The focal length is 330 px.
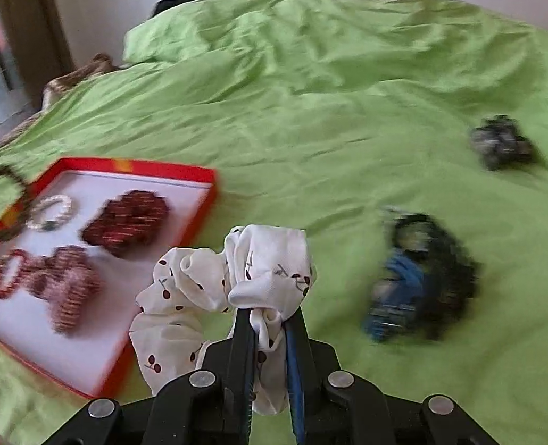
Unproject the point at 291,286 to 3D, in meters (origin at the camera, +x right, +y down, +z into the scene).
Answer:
(0.006, 0.020, 0.102)

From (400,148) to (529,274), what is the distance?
235 millimetres

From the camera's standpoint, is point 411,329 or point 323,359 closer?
point 323,359

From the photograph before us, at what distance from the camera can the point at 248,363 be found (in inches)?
3.42

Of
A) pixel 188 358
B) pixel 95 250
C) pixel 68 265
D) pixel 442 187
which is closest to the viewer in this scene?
pixel 188 358

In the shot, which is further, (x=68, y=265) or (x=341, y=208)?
(x=341, y=208)

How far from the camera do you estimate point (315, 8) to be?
1.659 ft

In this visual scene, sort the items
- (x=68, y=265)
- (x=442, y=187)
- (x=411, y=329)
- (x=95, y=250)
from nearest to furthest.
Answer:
1. (x=411, y=329)
2. (x=68, y=265)
3. (x=95, y=250)
4. (x=442, y=187)

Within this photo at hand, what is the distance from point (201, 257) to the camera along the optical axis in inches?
5.08

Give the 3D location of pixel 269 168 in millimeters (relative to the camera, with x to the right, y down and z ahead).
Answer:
(-5, -65, 395)

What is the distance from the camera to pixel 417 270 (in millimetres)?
249

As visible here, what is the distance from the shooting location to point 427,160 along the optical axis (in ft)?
1.28

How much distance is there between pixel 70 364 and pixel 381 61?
58.1cm

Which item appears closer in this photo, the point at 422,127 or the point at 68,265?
the point at 68,265

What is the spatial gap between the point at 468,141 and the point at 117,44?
118.6 centimetres

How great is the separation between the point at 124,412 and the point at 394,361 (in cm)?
20.9

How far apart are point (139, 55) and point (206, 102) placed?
0.965 feet

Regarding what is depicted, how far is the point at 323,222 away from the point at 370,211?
0.05 meters

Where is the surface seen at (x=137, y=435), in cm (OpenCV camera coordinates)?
(-3.2, 5.1, 6.1)

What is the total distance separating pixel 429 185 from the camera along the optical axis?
356mm

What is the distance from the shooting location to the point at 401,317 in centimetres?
22.4

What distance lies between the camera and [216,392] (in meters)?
0.07

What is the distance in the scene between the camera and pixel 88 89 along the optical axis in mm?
596
